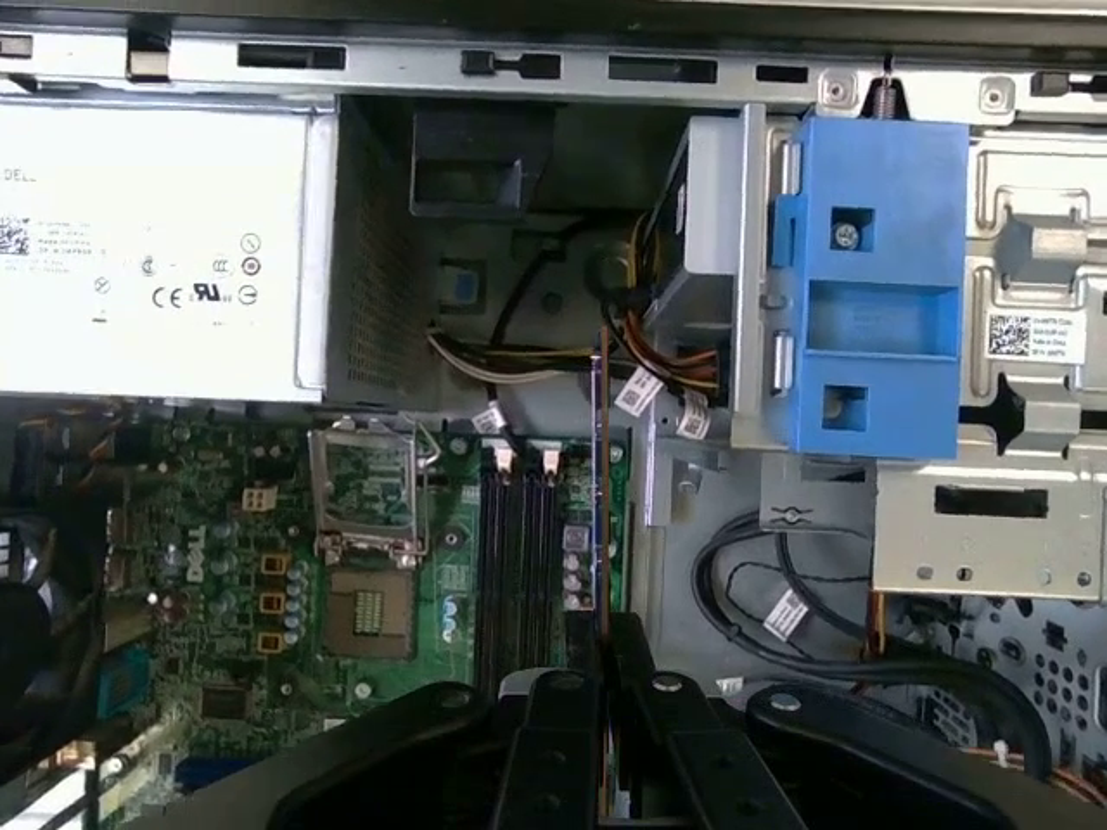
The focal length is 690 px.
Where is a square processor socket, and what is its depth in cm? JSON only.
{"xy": [371, 604], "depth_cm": 32.0}
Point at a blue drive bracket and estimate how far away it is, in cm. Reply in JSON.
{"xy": [870, 232], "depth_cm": 16.6}
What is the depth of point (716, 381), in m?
0.294
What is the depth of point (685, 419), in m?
0.286
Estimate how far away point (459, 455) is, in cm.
32.1
